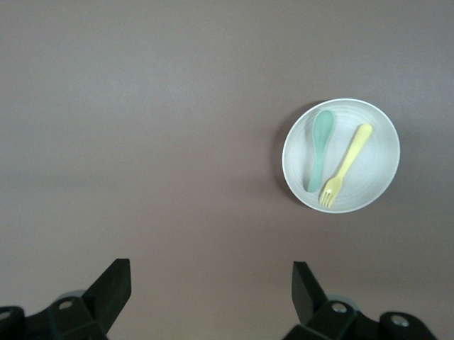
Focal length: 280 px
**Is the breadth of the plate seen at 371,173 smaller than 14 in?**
yep

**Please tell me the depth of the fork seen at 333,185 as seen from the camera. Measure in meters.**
0.497

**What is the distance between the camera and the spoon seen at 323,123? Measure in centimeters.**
46.7

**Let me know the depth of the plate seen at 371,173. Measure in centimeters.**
49.5

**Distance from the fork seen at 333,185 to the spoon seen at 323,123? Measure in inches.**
4.5

